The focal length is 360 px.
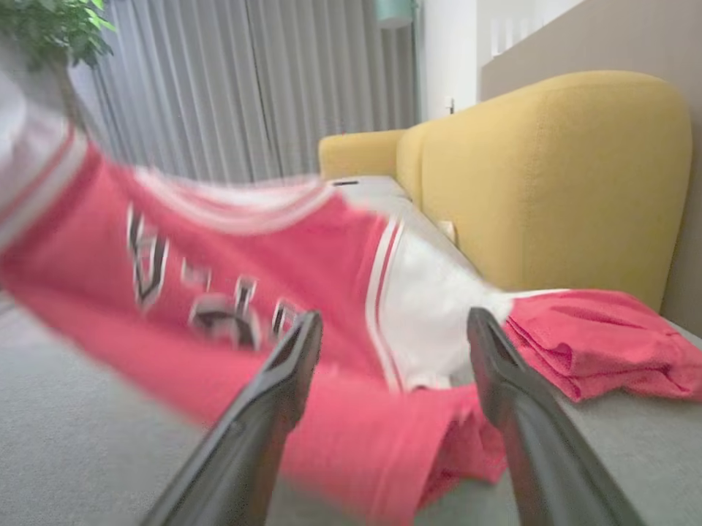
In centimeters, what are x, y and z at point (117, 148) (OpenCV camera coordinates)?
(-229.2, -112.1, 383.4)

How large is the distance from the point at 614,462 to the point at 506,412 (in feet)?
0.712

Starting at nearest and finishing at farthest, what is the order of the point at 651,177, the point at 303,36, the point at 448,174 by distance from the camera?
the point at 651,177 < the point at 448,174 < the point at 303,36

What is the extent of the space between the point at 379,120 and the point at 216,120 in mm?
1589

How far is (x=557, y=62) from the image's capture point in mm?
996

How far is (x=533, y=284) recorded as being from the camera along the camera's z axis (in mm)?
610

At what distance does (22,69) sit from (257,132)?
1757 mm

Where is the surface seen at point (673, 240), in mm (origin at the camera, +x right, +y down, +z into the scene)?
(568, -43, 574)

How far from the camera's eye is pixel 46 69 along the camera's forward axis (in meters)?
3.072

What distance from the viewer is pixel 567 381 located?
10.34 inches

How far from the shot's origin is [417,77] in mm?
3472

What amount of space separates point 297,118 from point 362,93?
26.52 inches

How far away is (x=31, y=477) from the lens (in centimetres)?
26.1

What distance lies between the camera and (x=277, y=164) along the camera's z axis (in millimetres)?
3847

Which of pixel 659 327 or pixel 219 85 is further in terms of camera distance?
pixel 219 85

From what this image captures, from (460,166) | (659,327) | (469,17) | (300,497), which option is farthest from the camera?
(469,17)

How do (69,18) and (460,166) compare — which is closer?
(460,166)

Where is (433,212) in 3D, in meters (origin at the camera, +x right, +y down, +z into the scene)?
(0.316, -0.191, 1.362)

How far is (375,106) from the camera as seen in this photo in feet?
11.998

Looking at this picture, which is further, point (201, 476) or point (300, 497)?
point (300, 497)

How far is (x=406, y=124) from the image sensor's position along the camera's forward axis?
3.690 meters

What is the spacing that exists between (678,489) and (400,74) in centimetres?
391.8

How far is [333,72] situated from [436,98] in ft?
4.200
